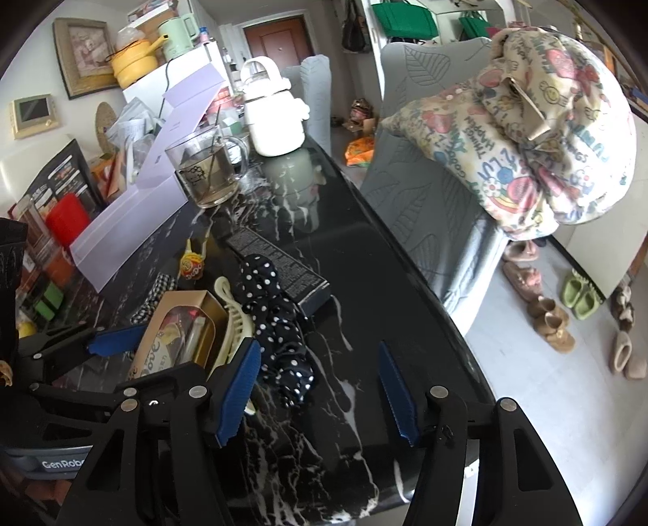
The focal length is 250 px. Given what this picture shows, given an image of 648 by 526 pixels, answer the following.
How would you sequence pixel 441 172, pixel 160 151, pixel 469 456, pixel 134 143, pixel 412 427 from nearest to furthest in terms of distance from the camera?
pixel 412 427 → pixel 469 456 → pixel 441 172 → pixel 160 151 → pixel 134 143

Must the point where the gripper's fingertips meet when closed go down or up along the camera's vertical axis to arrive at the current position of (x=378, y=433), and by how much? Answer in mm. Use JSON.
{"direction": "down", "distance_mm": 47}

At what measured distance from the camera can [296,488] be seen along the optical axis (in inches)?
3.78

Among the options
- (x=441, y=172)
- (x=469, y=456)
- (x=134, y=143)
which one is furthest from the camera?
(x=134, y=143)

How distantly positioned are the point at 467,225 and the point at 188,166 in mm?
375

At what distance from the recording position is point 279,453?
0.367 feet

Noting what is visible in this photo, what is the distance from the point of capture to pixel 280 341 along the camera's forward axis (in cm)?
13.5

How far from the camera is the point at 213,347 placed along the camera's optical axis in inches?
5.91

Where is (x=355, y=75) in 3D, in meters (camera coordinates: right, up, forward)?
(0.393, 2.133, 2.001)

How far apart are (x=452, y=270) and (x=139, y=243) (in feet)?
1.561

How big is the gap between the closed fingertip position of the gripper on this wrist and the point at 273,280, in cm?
5.5

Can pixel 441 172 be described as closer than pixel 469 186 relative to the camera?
No

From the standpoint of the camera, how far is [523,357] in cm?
69.9

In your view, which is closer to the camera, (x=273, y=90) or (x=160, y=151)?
(x=273, y=90)

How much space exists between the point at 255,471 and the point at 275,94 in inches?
18.81

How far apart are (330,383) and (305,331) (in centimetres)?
4.1

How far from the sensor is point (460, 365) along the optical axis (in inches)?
4.88

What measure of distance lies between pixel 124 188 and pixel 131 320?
0.523 meters

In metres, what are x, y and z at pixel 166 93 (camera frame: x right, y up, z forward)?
(-0.375, 0.452, 0.403)

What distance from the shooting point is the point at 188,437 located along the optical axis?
0.054 m

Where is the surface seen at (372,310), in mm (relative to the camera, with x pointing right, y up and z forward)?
(37, -23, 165)

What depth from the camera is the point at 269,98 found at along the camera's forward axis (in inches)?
13.25

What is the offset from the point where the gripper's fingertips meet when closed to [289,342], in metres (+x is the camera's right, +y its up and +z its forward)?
(-0.017, 0.000, 0.005)

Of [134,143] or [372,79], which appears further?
[372,79]

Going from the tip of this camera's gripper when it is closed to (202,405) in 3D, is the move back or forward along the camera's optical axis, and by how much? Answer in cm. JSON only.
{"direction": "back", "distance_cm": 6.0}

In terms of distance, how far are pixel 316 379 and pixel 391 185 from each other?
1.383ft

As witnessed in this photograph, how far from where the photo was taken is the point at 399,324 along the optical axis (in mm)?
153
